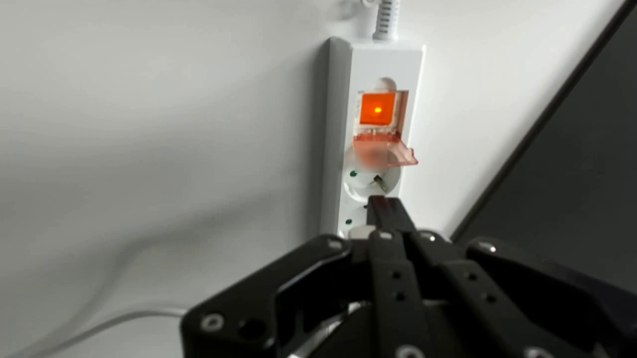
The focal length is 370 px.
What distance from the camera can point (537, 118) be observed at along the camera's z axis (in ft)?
1.02

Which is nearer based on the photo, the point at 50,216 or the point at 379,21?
the point at 379,21

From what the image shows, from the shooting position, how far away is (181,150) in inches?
9.84

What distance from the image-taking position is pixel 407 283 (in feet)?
0.31

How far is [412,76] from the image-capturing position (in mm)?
226

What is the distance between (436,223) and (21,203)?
1.064ft

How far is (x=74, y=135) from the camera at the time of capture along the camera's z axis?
0.752 feet

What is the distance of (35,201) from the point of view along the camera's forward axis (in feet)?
0.80

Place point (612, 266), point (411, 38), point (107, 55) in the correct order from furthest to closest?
point (612, 266) → point (411, 38) → point (107, 55)

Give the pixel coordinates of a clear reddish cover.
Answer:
(401, 154)

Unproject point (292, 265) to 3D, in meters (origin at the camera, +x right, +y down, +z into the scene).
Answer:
(-0.008, 0.025, 0.108)

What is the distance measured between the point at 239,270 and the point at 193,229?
0.189 ft

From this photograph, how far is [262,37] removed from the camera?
22.7 cm

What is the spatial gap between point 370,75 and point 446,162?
4.97 inches

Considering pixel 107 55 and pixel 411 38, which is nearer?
pixel 107 55

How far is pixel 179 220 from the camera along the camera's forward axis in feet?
0.90

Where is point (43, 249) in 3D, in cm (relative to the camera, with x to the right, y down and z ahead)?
(-19.8, 4.9, 26.2)

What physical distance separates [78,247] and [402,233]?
24.7 centimetres
